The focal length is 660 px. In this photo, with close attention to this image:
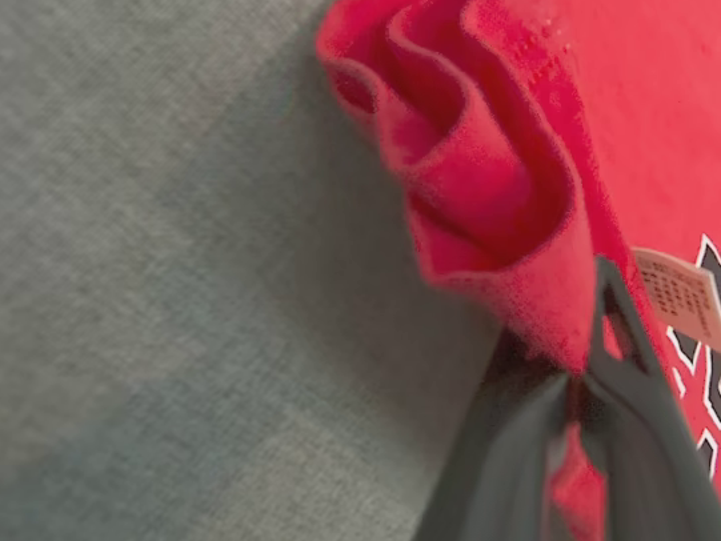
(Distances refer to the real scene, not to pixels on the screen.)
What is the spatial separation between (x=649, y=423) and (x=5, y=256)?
8.2 cm

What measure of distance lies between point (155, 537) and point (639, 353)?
0.272ft

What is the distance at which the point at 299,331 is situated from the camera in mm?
122

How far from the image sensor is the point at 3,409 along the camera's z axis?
0.332 feet

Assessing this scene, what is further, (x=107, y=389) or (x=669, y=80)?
(x=669, y=80)

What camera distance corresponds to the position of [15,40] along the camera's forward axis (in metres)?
0.092

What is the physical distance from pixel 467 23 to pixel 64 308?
75 millimetres

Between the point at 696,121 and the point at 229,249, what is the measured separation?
16.1 cm

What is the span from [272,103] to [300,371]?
0.047 metres

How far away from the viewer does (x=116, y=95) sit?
9.9 centimetres

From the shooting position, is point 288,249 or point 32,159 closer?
point 32,159

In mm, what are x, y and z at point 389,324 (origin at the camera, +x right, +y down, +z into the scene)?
(6, 11, 133)

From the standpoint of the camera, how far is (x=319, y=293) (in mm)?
123

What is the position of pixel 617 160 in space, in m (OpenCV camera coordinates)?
(0.068, -0.030, 0.167)

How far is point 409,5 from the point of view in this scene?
116mm

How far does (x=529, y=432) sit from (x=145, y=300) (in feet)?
0.204

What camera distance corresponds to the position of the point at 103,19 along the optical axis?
9.7 centimetres

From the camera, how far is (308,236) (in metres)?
0.120

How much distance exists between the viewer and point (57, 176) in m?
0.098

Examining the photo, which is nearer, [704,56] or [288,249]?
[288,249]

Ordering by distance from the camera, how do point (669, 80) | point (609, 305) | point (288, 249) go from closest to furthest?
point (609, 305) < point (288, 249) < point (669, 80)

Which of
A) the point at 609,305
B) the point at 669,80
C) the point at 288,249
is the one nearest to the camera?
the point at 609,305

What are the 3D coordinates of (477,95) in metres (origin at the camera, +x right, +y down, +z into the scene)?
(0.018, -0.027, 0.100)
